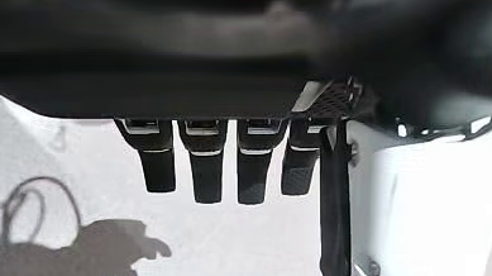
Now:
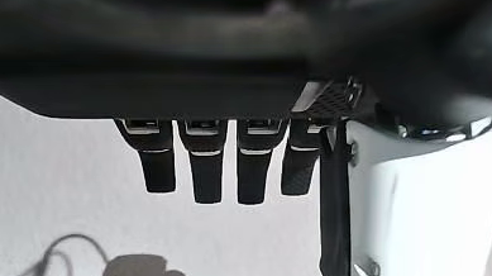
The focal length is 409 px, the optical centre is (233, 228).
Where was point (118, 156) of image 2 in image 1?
hidden
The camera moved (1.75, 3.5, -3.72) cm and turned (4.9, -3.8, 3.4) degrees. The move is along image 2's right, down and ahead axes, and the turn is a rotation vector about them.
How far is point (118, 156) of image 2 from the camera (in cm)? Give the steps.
Match in image 1: hidden, so can't triangulate
Depth: about 55.0 cm
